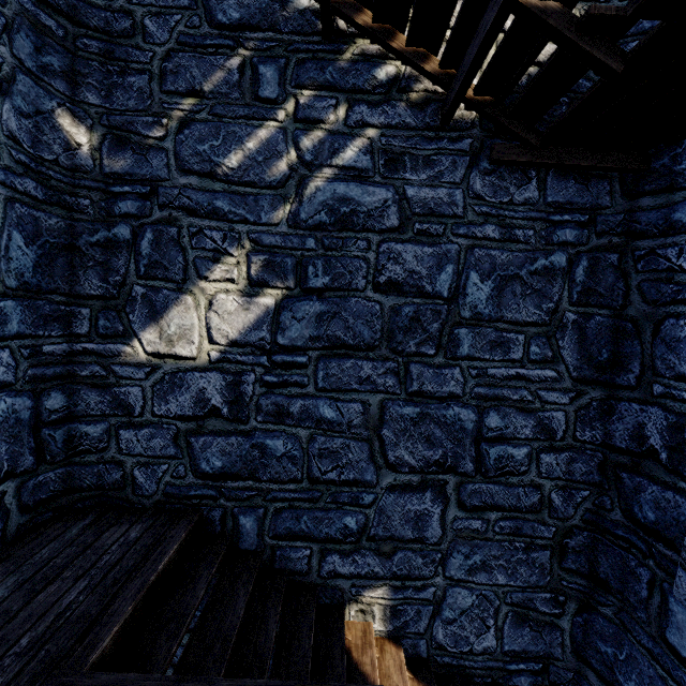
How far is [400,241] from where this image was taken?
3.69m

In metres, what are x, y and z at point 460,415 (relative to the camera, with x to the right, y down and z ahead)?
(1.31, 0.80, 3.81)

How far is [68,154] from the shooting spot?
3.46 metres

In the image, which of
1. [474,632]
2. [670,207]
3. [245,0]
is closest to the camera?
[670,207]

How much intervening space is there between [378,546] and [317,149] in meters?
4.41

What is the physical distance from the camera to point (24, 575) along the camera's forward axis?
9.22 feet

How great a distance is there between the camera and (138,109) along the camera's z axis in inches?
141

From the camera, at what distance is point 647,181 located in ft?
11.3

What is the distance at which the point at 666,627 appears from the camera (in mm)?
3062

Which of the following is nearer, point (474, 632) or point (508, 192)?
point (508, 192)

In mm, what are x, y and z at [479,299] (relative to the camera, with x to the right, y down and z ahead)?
(1488, -473, 3734)

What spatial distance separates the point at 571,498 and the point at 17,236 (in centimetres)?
618

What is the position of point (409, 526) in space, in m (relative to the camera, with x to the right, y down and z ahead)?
(0.76, 2.09, 3.89)

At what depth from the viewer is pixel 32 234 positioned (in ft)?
10.6

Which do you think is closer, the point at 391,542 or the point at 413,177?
the point at 413,177

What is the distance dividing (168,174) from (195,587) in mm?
4064

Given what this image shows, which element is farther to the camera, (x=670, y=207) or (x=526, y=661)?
(x=526, y=661)

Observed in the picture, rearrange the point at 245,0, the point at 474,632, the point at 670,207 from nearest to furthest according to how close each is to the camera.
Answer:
the point at 670,207
the point at 245,0
the point at 474,632

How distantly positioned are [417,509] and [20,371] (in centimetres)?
422

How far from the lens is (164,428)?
3795 mm

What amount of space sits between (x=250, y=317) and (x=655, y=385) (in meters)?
4.10

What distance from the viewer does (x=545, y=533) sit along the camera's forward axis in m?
3.91

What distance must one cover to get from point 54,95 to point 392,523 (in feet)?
18.3
